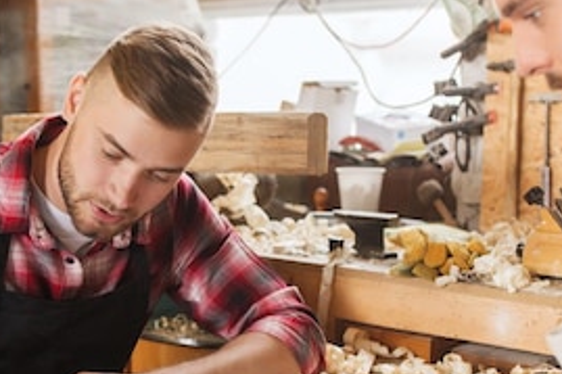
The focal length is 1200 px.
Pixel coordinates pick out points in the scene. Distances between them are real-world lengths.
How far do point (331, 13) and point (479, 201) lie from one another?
905mm

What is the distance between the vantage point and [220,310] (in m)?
1.99

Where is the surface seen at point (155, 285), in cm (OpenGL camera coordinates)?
(-21, -16, -198)

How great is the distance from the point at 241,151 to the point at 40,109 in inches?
44.1

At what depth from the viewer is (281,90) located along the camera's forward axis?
11.9ft

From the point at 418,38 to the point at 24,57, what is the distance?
108 cm

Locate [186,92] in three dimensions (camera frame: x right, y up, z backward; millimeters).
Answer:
(-132, 131, -1679)

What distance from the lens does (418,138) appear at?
307 centimetres

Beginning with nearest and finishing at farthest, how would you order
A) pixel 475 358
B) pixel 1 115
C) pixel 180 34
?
pixel 180 34 → pixel 475 358 → pixel 1 115

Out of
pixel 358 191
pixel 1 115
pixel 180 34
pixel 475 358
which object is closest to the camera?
pixel 180 34

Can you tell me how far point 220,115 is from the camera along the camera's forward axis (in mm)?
2301

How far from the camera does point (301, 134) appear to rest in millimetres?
2241

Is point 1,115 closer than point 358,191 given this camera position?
No

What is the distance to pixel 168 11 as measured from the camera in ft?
11.2

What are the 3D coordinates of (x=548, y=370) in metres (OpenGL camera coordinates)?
(0.44, -0.30, -1.99)

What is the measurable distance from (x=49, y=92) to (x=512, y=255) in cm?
149

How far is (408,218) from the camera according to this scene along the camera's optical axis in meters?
2.79

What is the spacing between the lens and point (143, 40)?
68.3 inches

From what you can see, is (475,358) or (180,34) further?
(475,358)

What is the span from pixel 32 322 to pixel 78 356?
0.11 meters

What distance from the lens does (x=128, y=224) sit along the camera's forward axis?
5.75 ft

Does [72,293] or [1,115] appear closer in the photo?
[72,293]

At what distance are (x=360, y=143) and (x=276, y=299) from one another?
1171 millimetres
